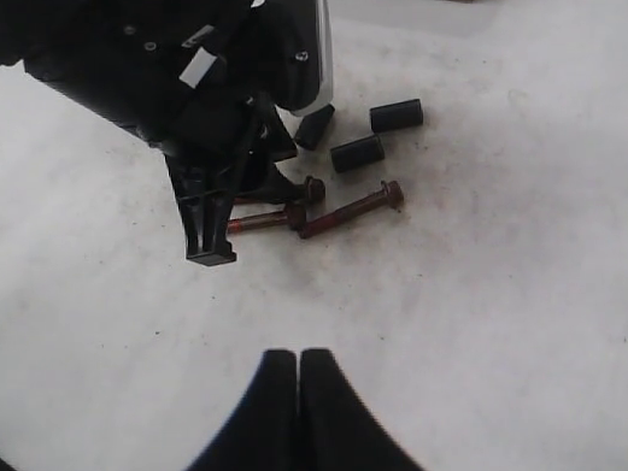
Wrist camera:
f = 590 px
Prompt: in the picture how much farther away the point at (582,380) is than the point at (245,405)
Report lengths in inches.
Response: ~9.2 in.

Prompt: From this vantage point, how far off is the point at (374,75)? Report lengths in inches.
Response: ~16.8 in.

Prompt: Compute the depth of the point at (135,218) in camera coordinates. Report lengths in inches.
Response: ~17.8 in.

Prompt: What distance separates the point at (138,388) from the camera? Report lengths in inches.
Response: ~15.9 in.

Prompt: What is the Euclidean distance between the point at (56,424) and the point at (582,380)? Report lengths in inches.
Response: ~13.5 in.

Prompt: Depth estimate for the point at (291,170), please. Report lengths in inches.
Response: ~16.7 in.

